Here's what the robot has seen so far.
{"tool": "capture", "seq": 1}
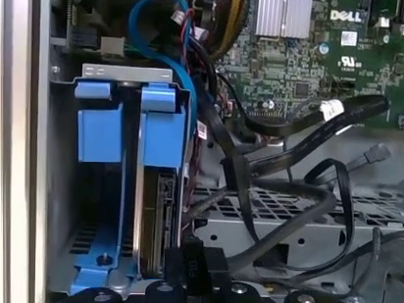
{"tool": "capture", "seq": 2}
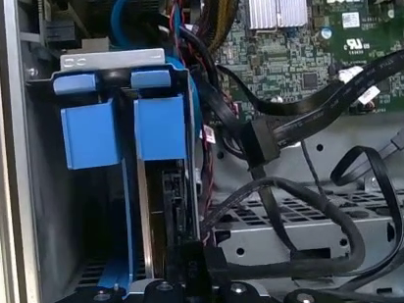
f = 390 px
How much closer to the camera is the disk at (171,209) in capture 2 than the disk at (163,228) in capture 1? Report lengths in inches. 1.3 inches.
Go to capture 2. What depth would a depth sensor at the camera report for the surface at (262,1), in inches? About 11.7 inches.
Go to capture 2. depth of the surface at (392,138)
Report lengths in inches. About 12.6 inches.
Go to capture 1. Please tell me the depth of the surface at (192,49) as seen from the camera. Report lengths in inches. About 9.7 inches.
